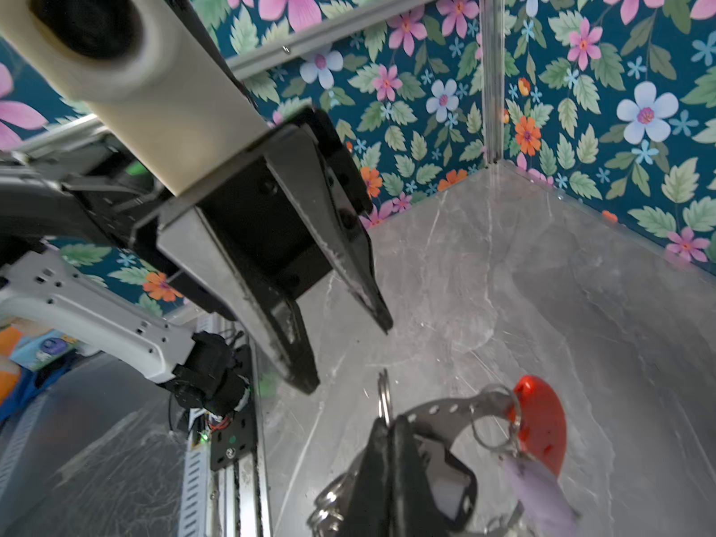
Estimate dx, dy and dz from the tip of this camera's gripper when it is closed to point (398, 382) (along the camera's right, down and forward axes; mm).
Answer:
(59, 121, 383)

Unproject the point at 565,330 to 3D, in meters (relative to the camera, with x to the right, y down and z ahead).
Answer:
(0.321, 0.090, 0.433)

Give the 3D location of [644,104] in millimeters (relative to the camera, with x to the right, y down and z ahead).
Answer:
(449, -240, 416)

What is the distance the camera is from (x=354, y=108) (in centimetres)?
65.1

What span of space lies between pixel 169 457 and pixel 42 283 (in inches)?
12.91

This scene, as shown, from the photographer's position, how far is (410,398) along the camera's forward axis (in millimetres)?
455

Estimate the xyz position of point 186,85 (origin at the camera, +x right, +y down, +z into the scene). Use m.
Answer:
(-0.061, -0.062, 0.114)

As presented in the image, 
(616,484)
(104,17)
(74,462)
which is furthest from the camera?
(74,462)

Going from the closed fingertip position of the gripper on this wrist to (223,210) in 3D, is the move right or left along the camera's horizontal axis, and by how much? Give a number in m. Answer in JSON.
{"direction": "left", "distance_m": 0.065}

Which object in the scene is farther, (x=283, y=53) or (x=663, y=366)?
(x=283, y=53)

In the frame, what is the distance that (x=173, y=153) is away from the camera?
0.13m

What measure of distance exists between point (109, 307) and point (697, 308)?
2.576ft

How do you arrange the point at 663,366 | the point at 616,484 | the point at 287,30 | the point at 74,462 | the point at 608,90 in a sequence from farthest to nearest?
1. the point at 74,462
2. the point at 287,30
3. the point at 608,90
4. the point at 663,366
5. the point at 616,484

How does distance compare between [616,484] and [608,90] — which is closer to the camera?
[616,484]

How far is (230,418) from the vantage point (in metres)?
0.53

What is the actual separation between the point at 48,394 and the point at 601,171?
1231mm

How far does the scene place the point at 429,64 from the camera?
2.104 ft

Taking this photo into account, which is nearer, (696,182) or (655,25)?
(655,25)

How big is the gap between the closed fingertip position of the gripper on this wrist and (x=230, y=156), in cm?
12.8

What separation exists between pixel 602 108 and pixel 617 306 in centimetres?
32.8

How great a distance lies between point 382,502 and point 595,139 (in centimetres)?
68.9

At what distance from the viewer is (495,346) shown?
1.501 feet

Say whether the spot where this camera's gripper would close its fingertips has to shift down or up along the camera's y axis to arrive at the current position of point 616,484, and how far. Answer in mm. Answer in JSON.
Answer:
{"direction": "down", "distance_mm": 179}

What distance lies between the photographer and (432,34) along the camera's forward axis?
1.992 feet

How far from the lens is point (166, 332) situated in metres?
0.44

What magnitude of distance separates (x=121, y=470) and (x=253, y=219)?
2.051 feet

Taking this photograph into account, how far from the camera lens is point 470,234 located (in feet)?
2.06
